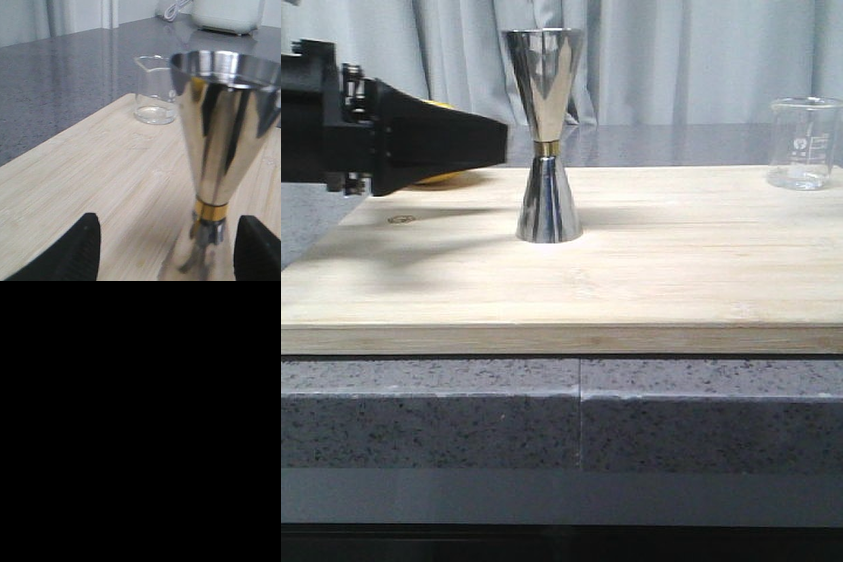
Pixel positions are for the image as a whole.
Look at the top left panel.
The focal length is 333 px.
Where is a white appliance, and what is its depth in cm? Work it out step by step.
Position in the image: (227, 9)
Edge pixels: (191, 14), (262, 14)
Size in the image = 262 - 191 = 71 px
Real size ~ 21.0 cm
Distance = focal length * real size / size in the image = 333 * 21.0 / 71 = 98.5 cm
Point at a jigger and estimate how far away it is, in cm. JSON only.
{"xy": [231, 128], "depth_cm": 11.1}
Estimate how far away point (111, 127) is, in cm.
33.1
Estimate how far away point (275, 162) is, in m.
0.300
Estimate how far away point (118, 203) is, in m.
0.227
